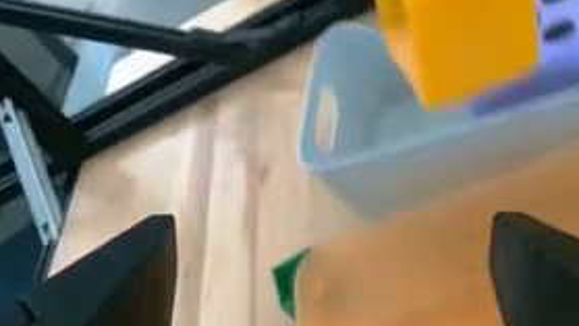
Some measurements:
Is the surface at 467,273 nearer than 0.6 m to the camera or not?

yep

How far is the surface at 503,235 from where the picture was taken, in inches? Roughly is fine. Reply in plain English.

Seen from the camera, the surface at 503,235 lies at a depth of 4 in.

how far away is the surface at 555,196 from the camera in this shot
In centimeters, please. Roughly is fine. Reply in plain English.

The camera is separated from the surface at 555,196 by 36 cm.

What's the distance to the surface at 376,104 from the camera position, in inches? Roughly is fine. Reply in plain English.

Along the camera's viewing axis, the surface at 376,104 is 19 in out.

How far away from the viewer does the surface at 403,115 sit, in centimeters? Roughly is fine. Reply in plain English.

The depth of the surface at 403,115 is 49 cm.

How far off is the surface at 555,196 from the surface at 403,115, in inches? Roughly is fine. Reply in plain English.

The estimated distance from the surface at 555,196 to the surface at 403,115 is 6 in.

